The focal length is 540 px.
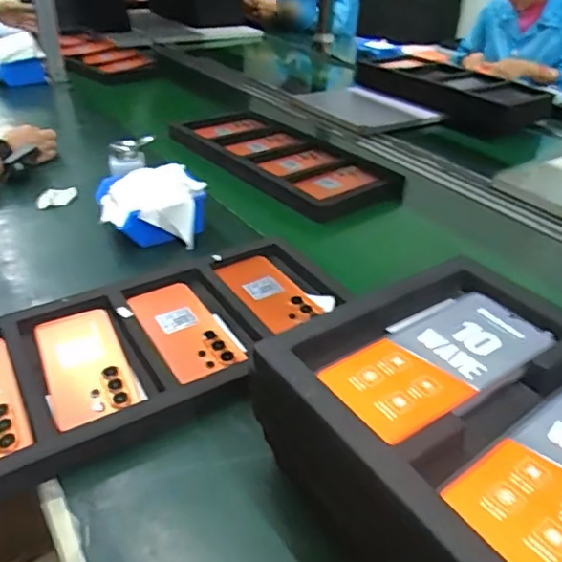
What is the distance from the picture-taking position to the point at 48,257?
0.754 m

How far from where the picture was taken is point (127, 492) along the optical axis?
461 mm

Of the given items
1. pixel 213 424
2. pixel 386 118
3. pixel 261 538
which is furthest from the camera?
pixel 386 118

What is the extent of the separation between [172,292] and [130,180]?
0.240 m

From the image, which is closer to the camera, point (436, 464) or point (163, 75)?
point (436, 464)

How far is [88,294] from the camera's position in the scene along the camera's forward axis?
634 millimetres

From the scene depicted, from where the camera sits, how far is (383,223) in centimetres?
94.7

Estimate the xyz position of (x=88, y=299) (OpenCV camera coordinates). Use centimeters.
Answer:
(-22.5, 2.2, 63.3)

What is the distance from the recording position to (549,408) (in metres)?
0.344

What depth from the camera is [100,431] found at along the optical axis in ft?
1.564

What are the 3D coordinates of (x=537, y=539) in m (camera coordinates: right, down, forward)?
(0.131, 0.132, 0.276)

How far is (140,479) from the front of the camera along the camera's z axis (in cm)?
47.1

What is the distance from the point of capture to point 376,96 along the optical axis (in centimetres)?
146.1

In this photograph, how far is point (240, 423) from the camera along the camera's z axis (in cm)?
50.7

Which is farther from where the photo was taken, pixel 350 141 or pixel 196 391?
pixel 350 141

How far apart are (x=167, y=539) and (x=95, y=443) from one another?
0.336 feet

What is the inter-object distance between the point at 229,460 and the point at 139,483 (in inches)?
3.16

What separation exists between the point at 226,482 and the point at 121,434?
10.2 cm

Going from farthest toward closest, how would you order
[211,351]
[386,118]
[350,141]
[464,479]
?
[386,118], [350,141], [211,351], [464,479]

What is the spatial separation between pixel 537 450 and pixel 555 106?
4.211 ft

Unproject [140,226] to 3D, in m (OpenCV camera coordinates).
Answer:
(-0.193, -0.075, 0.748)

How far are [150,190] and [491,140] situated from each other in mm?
917
